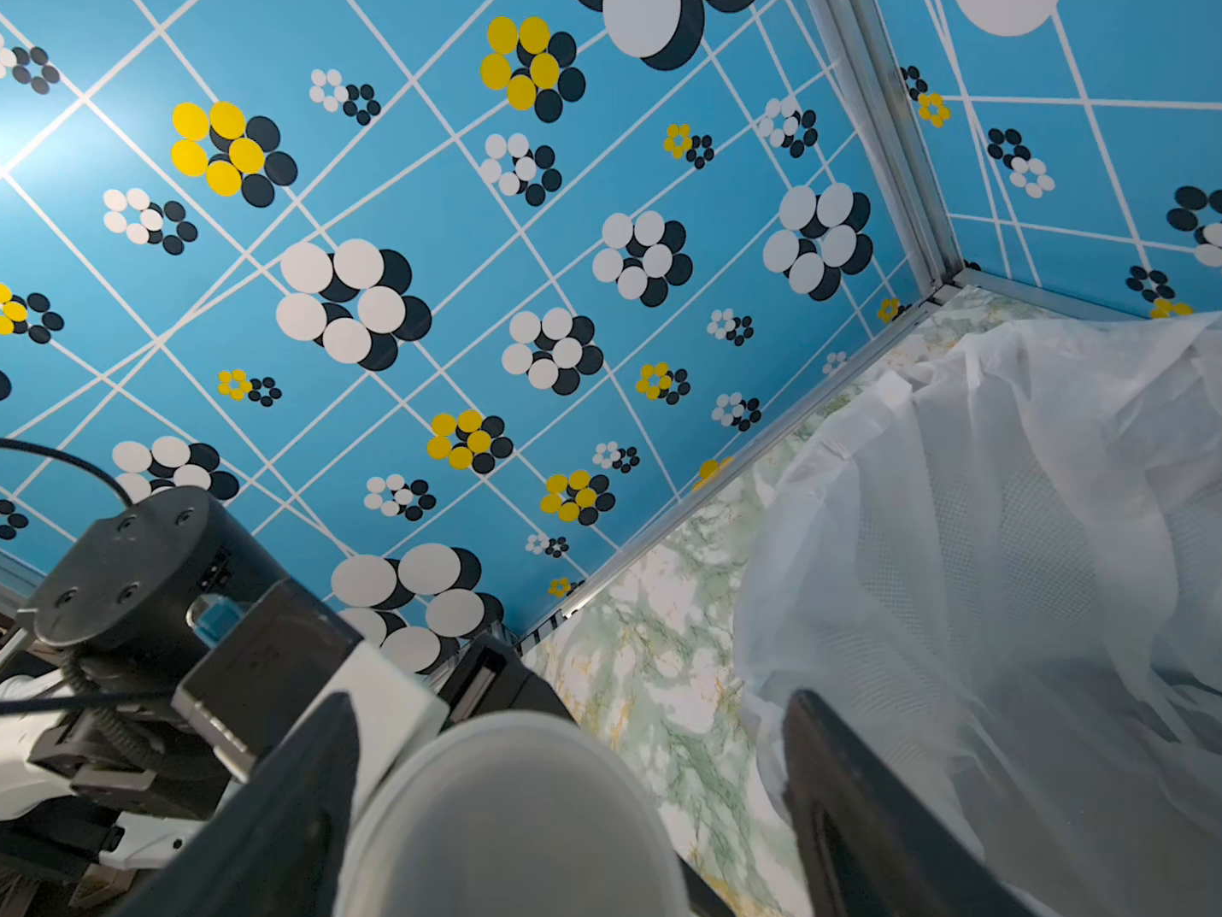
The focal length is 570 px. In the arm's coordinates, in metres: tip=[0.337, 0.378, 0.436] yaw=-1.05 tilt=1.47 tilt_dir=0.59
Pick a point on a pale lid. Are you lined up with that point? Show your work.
Pale lid: pixel (502, 811)
Spot straight below the gripper: (558, 723)
Error right in the image: about -0.012 m
Error up in the image: about -0.009 m
Image right, in the arm's axes = (cos(yaw), sin(yaw)) = (cos(-1.05), sin(-1.05)) = (0.498, -0.867)
Image up, in the arm's axes = (-sin(yaw), cos(yaw)) = (0.867, 0.498)
Move = error right * image right + error up * image up = -0.012 * (0.498, -0.867) + (-0.009) * (0.867, 0.498) = (-0.014, 0.006) m
Target = tip + move = (0.337, 0.378) + (-0.014, 0.006) = (0.323, 0.384) m
Length of the move = sqrt((-0.014)^2 + 0.006^2) = 0.015 m
Lined up (within 0.02 m)? 0.015 < 0.02, so yes
